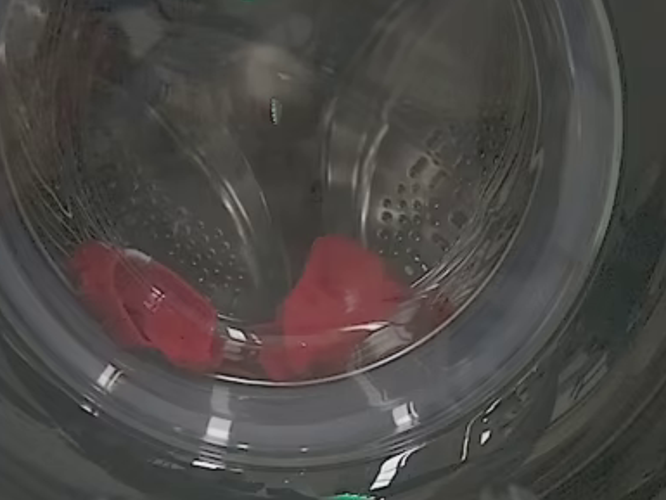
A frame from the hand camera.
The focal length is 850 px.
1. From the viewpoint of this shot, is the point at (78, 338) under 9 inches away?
no
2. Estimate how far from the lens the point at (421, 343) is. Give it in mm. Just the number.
456
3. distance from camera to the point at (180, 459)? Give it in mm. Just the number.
399
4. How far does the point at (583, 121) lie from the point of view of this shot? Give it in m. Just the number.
0.385
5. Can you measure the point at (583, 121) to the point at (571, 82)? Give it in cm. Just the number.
1.8
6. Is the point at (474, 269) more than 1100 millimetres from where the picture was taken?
no
